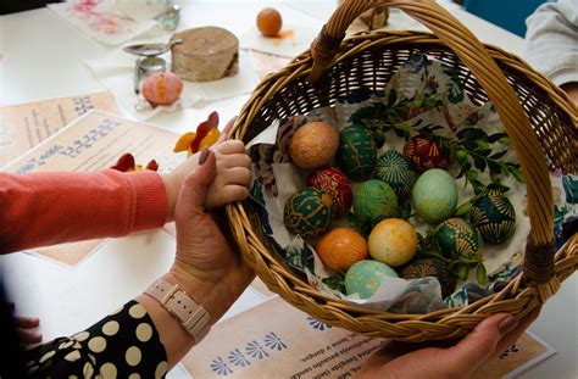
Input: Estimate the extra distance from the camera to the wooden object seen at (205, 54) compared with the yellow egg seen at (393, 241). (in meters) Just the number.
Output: 0.332
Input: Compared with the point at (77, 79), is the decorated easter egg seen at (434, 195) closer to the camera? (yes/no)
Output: yes
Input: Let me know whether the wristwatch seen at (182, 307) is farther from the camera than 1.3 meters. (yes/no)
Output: no
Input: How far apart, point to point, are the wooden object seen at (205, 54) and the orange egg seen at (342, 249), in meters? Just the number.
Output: 0.433
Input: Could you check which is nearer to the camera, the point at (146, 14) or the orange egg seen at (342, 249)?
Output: orange egg seen at (342, 249)
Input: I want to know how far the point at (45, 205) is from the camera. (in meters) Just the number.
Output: 0.900
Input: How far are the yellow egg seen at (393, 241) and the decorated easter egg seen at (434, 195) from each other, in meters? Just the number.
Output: 0.078
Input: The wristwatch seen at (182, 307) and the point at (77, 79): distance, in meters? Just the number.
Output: 0.508
